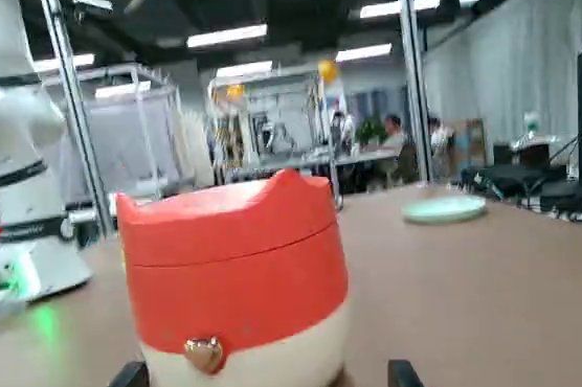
Query: Could you work out how far sideways the hand has to go to line up with the lid at (245, 219) in meters?
Result: 0.022 m to the left
Query: how far forward along the gripper's pointing direction is the lid at (245, 219) relative to the finger tips
I need it in meters.
Result: 0.099 m
Query: Vertically, in the tool's frame, how far is it from the tool tip's line to the lid at (245, 219) in meters?
Result: 0.044 m up
